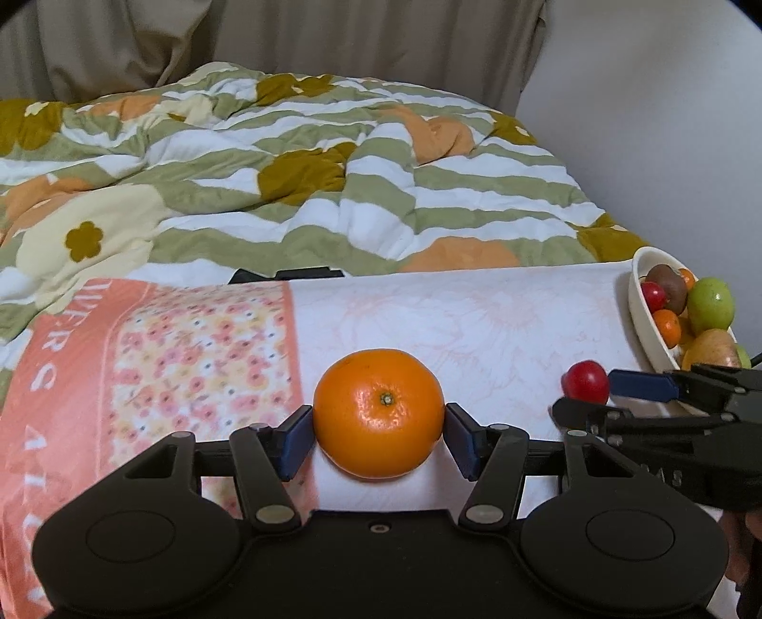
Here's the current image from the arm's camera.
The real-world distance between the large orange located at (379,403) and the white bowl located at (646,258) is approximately 32.2 centimeters.
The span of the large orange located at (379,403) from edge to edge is 5.2 centimeters.
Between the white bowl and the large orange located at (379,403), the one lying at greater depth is the white bowl.
